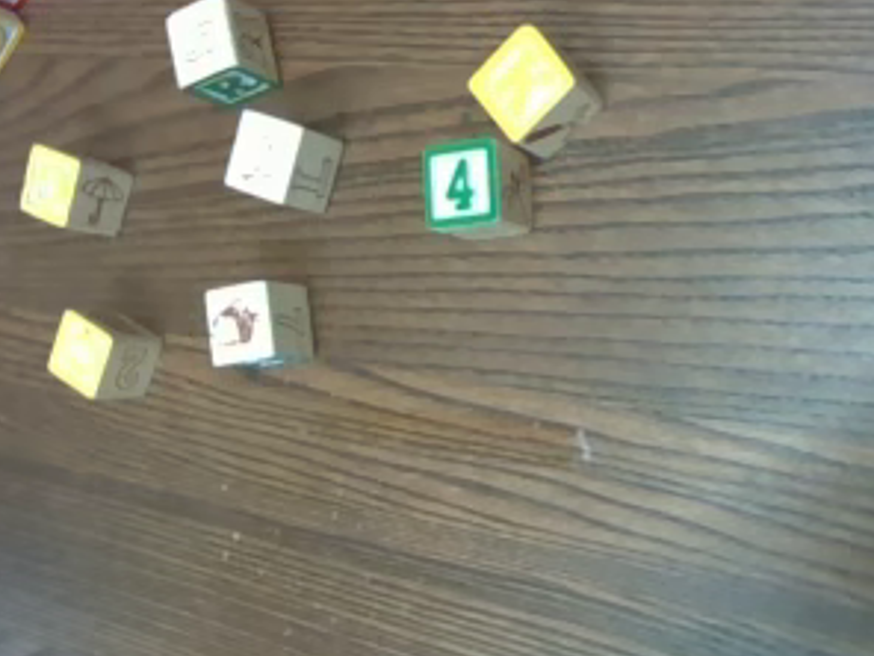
is the yellow cube near column 538, row 96 thinner than 5.2 centimetres across
True or false?
True
Measure the width of the wooden cube near column 479, row 193 from the image. Round it. Spell it out.
Four centimetres
